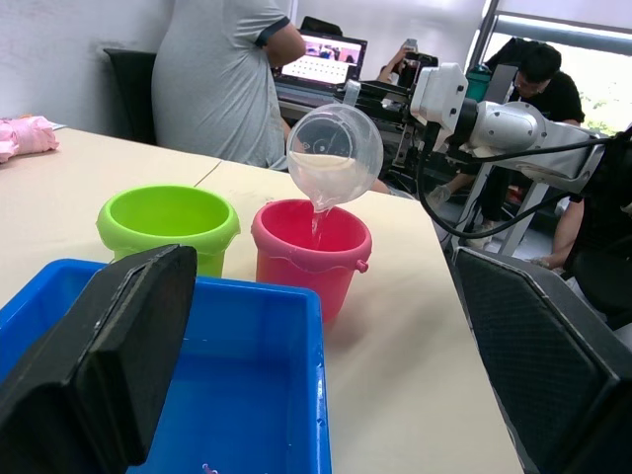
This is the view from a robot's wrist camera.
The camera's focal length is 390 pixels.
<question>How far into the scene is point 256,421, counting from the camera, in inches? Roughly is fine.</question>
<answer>roughly 10 in</answer>
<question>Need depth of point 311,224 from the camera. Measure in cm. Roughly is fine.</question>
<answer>roughly 40 cm</answer>
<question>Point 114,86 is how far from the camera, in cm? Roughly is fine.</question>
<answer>roughly 94 cm</answer>
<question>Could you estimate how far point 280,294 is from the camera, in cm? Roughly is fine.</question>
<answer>roughly 28 cm</answer>
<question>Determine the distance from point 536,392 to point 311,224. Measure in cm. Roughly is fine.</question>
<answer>roughly 33 cm</answer>
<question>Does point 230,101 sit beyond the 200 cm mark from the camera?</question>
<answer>no</answer>
